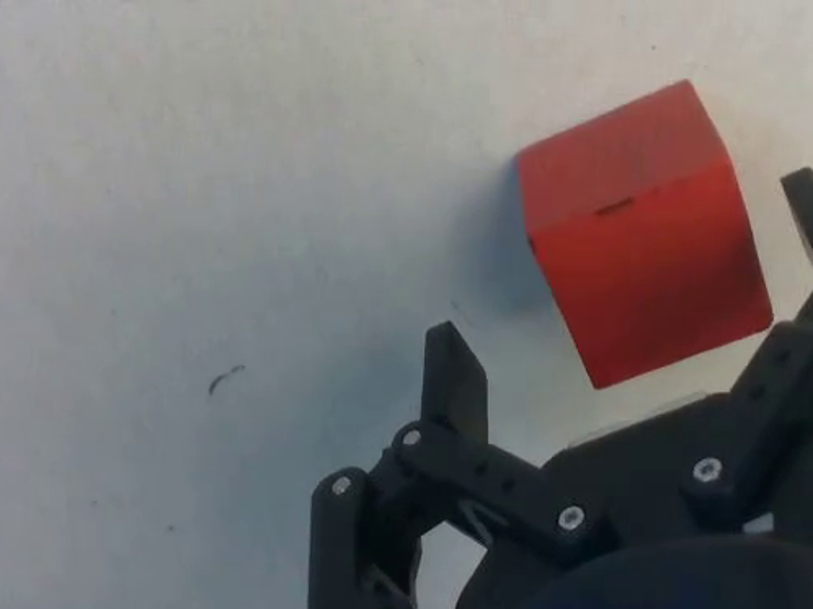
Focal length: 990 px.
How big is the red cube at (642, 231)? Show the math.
True span ~ 6.7 cm
Edges: (597, 118), (692, 355)
Apparent span = sqrt((692 - 597)**2 + (355 - 118)**2) = 255 px
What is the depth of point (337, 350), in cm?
30.9
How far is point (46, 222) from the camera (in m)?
0.282
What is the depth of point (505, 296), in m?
0.299
